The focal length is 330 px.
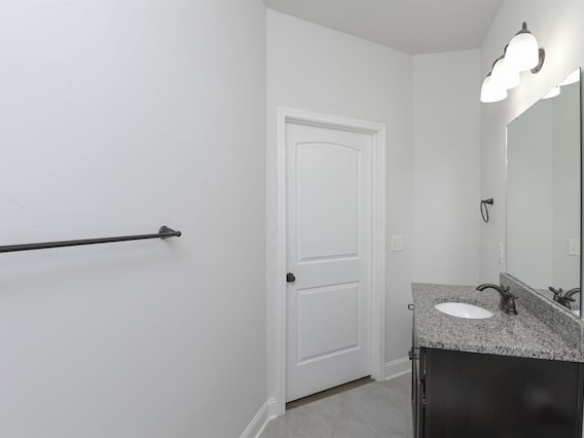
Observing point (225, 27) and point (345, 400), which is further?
point (345, 400)

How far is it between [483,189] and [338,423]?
6.42 ft

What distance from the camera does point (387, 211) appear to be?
8.71ft

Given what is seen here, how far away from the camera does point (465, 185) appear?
8.86ft

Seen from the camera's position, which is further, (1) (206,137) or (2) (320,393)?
(2) (320,393)

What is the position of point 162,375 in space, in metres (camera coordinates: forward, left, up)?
(1.24, 0.50, -0.60)

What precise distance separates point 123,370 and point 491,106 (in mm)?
2662

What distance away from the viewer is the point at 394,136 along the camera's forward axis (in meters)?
2.69

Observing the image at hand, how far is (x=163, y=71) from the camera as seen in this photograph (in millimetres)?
1236

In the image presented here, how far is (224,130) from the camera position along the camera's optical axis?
1651mm

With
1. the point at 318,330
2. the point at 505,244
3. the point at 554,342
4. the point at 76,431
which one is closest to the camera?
the point at 76,431

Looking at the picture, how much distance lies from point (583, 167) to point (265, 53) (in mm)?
1754

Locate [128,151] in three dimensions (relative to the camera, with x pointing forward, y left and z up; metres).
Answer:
(1.08, 0.55, 0.22)

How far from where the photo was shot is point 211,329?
5.05 feet

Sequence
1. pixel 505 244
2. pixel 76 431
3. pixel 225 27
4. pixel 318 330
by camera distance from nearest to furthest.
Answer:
pixel 76 431 < pixel 225 27 < pixel 505 244 < pixel 318 330

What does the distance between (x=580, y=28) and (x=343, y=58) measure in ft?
4.85

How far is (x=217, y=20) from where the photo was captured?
1.58m

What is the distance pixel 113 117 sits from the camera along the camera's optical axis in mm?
1019

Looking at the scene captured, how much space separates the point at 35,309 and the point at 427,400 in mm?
1358

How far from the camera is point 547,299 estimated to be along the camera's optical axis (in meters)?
1.46

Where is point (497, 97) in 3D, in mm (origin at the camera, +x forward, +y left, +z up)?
(1811, -1090, 650)

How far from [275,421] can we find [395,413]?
807mm

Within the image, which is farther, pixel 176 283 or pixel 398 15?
pixel 398 15
